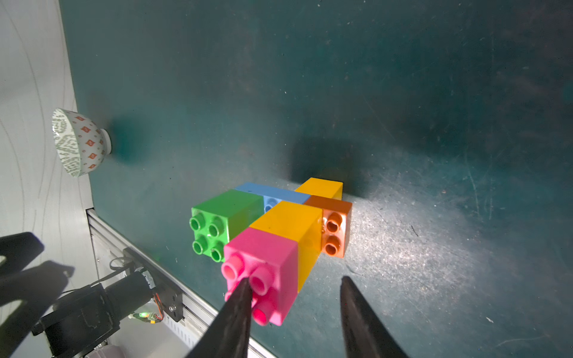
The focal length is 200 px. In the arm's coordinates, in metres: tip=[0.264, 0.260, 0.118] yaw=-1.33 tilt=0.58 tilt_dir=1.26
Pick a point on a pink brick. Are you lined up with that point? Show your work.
Pink brick: at (263, 257)
Spot straight below the gripper: (292, 290)
Gap right in the image ≈ -0.010 m
Gap up in the image ≈ 0.018 m
Image right, in the arm's axes = (cos(yaw), sin(yaw)) = (cos(-1.33), sin(-1.33)) = (0.238, -0.971)
Image up, in the arm's axes = (-sin(yaw), cos(yaw)) = (0.971, 0.238)
Move = gap right × image right + gap up × image up = -0.010 × (0.238, -0.971) + 0.018 × (0.971, 0.238) = (0.015, 0.014) m
Goal = tip + move = (0.264, 0.260) + (0.015, 0.014) = (0.279, 0.274) m
Distance to move = √(0.015² + 0.014²) = 0.021 m
Lined up (within 0.02 m)? 0.021 ≥ 0.02, so no
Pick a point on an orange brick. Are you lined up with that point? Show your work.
Orange brick: at (333, 223)
Spot straight below the gripper: (292, 290)
Gap right in the image ≈ 0.004 m
Gap up in the image ≈ 0.017 m
Image right, in the arm's axes = (cos(yaw), sin(yaw)) = (cos(-1.33), sin(-1.33)) = (0.238, -0.971)
Image up, in the arm's axes = (-sin(yaw), cos(yaw)) = (0.971, 0.238)
Move = gap right × image right + gap up × image up = 0.004 × (0.238, -0.971) + 0.017 × (0.971, 0.238) = (0.017, 0.000) m
Goal = tip + move = (0.264, 0.260) + (0.017, 0.000) = (0.281, 0.260) m
Distance to move = √(0.017² + 0.000²) = 0.017 m
Lined up (within 0.02 m)? 0.017 < 0.02, so yes
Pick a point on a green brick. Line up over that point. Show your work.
Green brick: at (223, 210)
Spot straight below the gripper: (292, 290)
Gap right in the image ≈ -0.064 m
Gap up in the image ≈ 0.021 m
Image right, in the arm's axes = (cos(yaw), sin(yaw)) = (cos(-1.33), sin(-1.33)) = (0.238, -0.971)
Image up, in the arm's axes = (-sin(yaw), cos(yaw)) = (0.971, 0.238)
Move = gap right × image right + gap up × image up = -0.064 × (0.238, -0.971) + 0.021 × (0.971, 0.238) = (0.005, 0.067) m
Goal = tip + move = (0.264, 0.260) + (0.005, 0.067) = (0.269, 0.327) m
Distance to move = √(0.005² + 0.067²) = 0.067 m
Already lined up (within 0.02 m)? 0.067 ≥ 0.02, so no
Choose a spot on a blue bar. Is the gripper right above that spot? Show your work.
Blue bar: at (272, 193)
Spot straight below the gripper: (292, 290)
Gap right in the image ≈ -0.049 m
Gap up in the image ≈ 0.026 m
Image right, in the arm's axes = (cos(yaw), sin(yaw)) = (cos(-1.33), sin(-1.33)) = (0.238, -0.971)
Image up, in the arm's axes = (-sin(yaw), cos(yaw)) = (0.971, 0.238)
Move = gap right × image right + gap up × image up = -0.049 × (0.238, -0.971) + 0.026 × (0.971, 0.238) = (0.014, 0.054) m
Goal = tip + move = (0.264, 0.260) + (0.014, 0.054) = (0.278, 0.314) m
Distance to move = √(0.014² + 0.054²) = 0.056 m
Lined up (within 0.02 m)? 0.056 ≥ 0.02, so no
